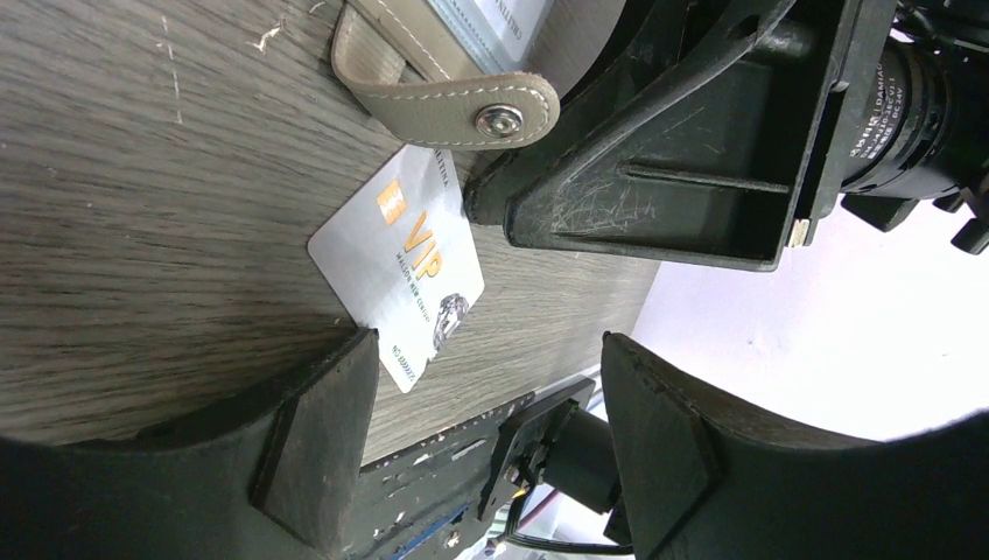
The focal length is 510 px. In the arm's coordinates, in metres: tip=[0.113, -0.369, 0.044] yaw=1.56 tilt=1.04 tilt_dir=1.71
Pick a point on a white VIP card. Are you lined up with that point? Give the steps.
White VIP card: at (393, 251)
Where the gripper would land if lowered vertically: (404, 306)
Offset right in the image ≈ 0.000 m
Offset up in the image ≈ 0.023 m
Image right, in the arm's axes = (cos(yaw), sin(yaw)) = (cos(1.56), sin(1.56)) = (0.011, 1.000)
Image up, in the arm's axes = (-sin(yaw), cos(yaw)) = (-1.000, 0.011)
Move = offset right × image right + offset up × image up = 0.000 × (0.011, 1.000) + 0.023 × (-1.000, 0.011) = (-0.023, 0.000) m
New position = tip + move = (0.113, -0.369) + (-0.023, 0.000) = (0.090, -0.369) m
Distance to move = √((-0.023)² + 0.000²) = 0.023 m
Lined up (within 0.02 m)? 0.023 ≥ 0.02, so no
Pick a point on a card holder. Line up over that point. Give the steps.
Card holder: at (468, 110)
Where the gripper would land if lowered vertically: (404, 306)
Offset right in the image ≈ -0.003 m
Offset up in the image ≈ 0.073 m
Image right, in the arm's axes = (cos(yaw), sin(yaw)) = (cos(1.56), sin(1.56)) = (0.011, 1.000)
Image up, in the arm's axes = (-sin(yaw), cos(yaw)) = (-1.000, 0.011)
Move = offset right × image right + offset up × image up = -0.003 × (0.011, 1.000) + 0.073 × (-1.000, 0.011) = (-0.073, -0.002) m
New position = tip + move = (0.113, -0.369) + (-0.073, -0.002) = (0.040, -0.371) m
Distance to move = √((-0.073)² + (-0.002)²) = 0.073 m
Already lined up (within 0.02 m)? 0.073 ≥ 0.02, so no
